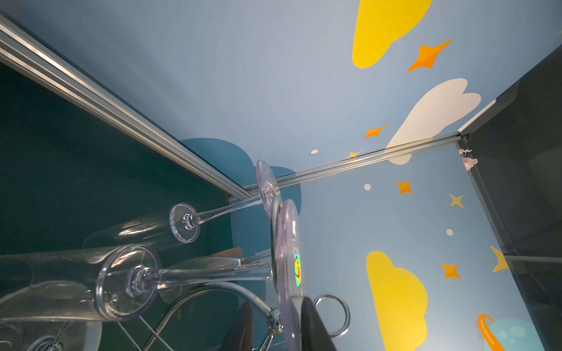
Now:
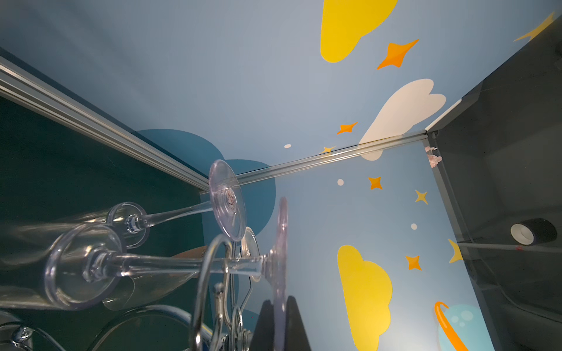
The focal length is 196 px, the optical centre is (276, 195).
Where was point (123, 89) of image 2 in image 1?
[177, 104]
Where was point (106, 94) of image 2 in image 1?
[163, 108]
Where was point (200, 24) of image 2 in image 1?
[247, 43]
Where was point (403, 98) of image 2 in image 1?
[434, 99]
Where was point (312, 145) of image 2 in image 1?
[338, 150]
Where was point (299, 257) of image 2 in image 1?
[327, 263]
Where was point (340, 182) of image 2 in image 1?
[367, 186]
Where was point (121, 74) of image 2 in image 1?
[176, 90]
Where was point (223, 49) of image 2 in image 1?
[264, 63]
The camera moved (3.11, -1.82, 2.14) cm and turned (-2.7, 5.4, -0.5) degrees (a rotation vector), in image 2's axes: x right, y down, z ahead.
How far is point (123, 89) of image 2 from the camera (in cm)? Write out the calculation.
In image 1: (177, 104)
Lens distortion: small, but non-square pixels can throw off triangulation
Depth by eye ≈ 33.4 cm
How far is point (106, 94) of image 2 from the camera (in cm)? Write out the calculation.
In image 1: (163, 108)
Lens distortion: small, but non-square pixels can throw off triangulation
Depth by eye ≈ 33.6 cm
